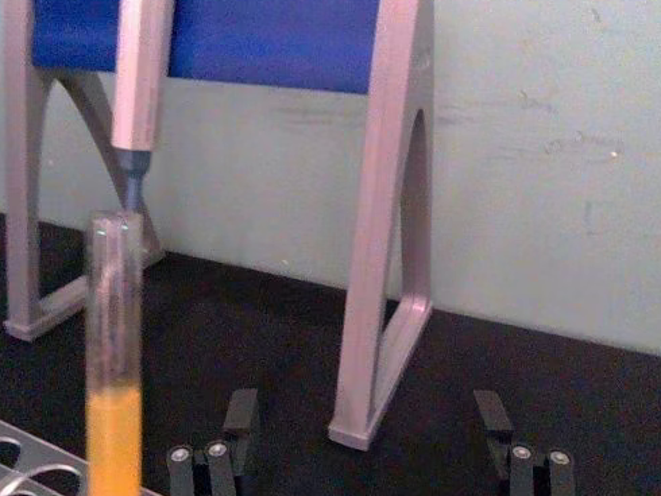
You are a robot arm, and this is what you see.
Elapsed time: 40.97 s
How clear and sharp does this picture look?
It looks somewhat grainy and soft rather than crisp.
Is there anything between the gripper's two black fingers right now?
No, nothing
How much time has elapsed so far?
40.97 s
what is distance of the test tube @ <115, 388> to the camera
(in inches)
Looks like 7.5 inches.
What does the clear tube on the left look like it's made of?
Glass or clear plastic
What's the straight distance from pixel <131, 61> over to the test tube @ <115, 388>? (in inches)
Close to 7.8 inches.
distance camera pixel <483, 86>
(in inches)
About 15.1 inches from the camera.
